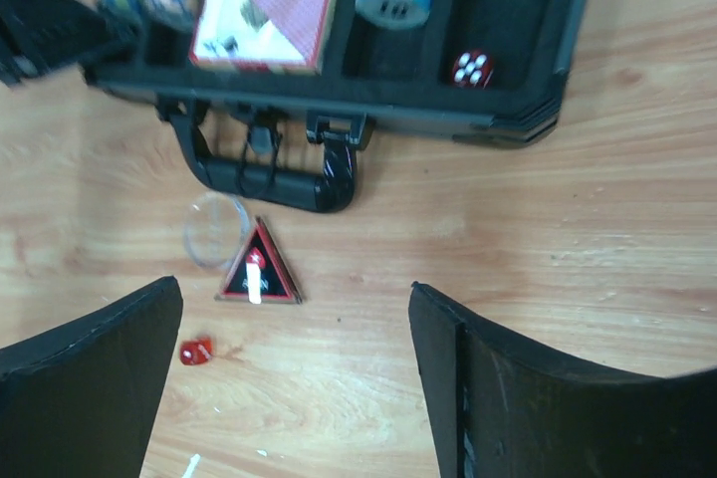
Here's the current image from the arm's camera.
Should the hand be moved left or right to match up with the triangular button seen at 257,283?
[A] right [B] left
[B] left
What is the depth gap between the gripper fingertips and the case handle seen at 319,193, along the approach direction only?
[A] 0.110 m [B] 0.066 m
[A] 0.110 m
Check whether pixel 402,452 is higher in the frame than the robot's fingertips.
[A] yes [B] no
[B] no
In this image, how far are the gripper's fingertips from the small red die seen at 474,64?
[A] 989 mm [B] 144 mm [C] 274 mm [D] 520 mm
[B] 144 mm
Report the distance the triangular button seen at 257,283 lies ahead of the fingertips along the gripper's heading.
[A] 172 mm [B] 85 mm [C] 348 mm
[B] 85 mm
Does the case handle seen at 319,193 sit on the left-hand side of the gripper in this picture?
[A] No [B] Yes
[A] No
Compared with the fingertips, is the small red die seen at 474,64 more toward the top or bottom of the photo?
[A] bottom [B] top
[B] top
